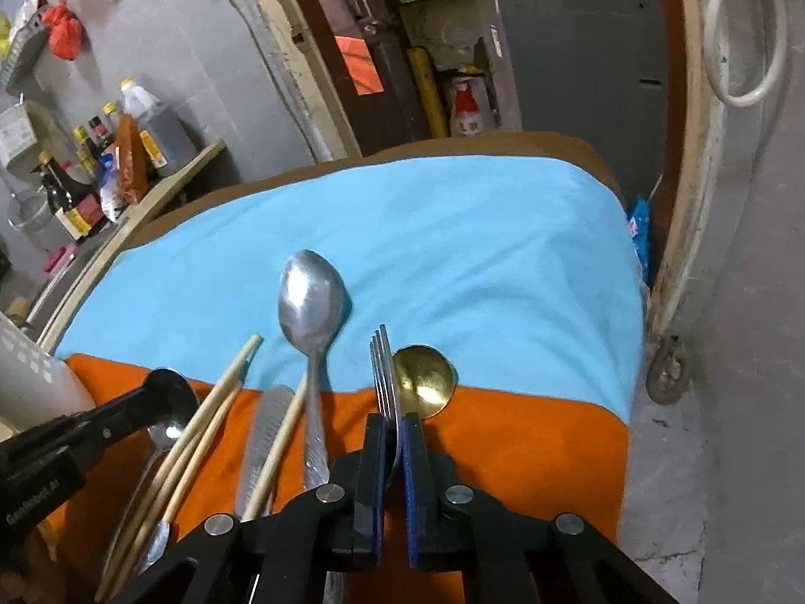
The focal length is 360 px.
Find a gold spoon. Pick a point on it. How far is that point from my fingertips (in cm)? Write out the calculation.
Where the fingertips would meet: pixel (391, 429), depth ~ 12.9 cm
Gold spoon: pixel (425, 373), depth ~ 13.7 cm
Forward = object depth - fingertip depth = 13.7 - 12.9 = 0.8 cm
Right of the fingertips ~ 1.3 cm
Down from the fingertips ~ -2.0 cm
Straight-line distance = sqrt(forward**2 + right**2 + down**2) = sqrt(0.8**2 + 1.3**2 + (-2.0)**2) = 2.5 cm
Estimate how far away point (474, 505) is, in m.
0.07
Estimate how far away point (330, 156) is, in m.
0.64
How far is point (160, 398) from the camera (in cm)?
16.4
